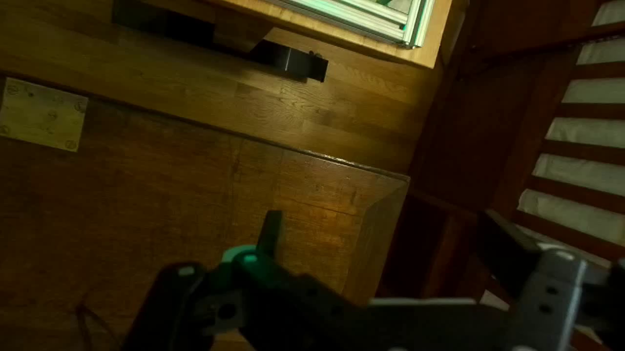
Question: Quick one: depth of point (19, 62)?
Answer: 1.105 meters

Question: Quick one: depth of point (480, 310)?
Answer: 0.093 meters

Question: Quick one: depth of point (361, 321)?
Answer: 0.081 meters

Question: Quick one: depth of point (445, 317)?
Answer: 0.091 meters

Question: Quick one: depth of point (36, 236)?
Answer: 0.559 meters

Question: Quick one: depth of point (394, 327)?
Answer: 0.081 meters

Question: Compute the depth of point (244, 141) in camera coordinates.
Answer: 0.620 meters

